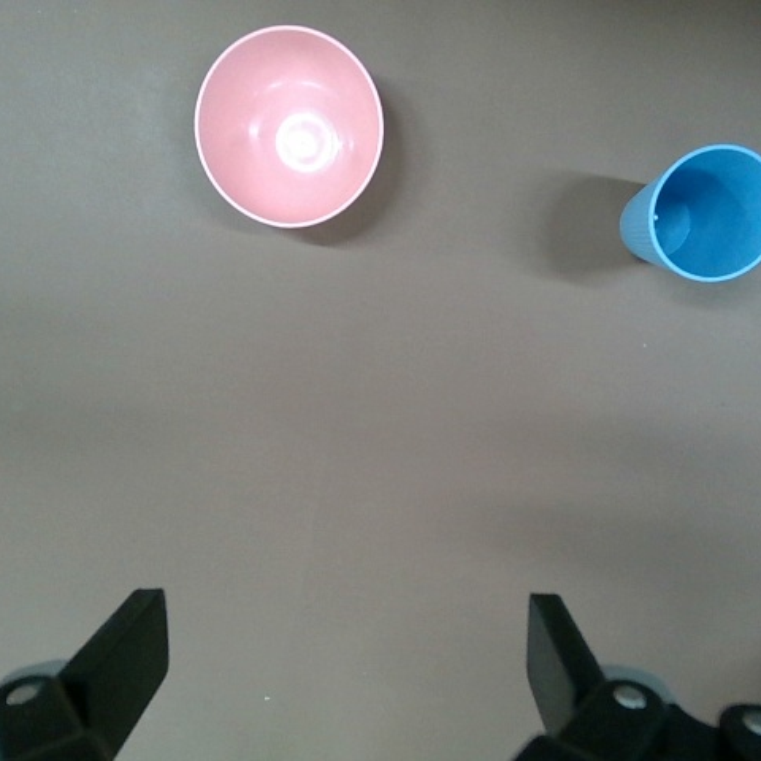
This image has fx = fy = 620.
is the pink bowl thinner than 30 centimetres across
Answer:
Yes
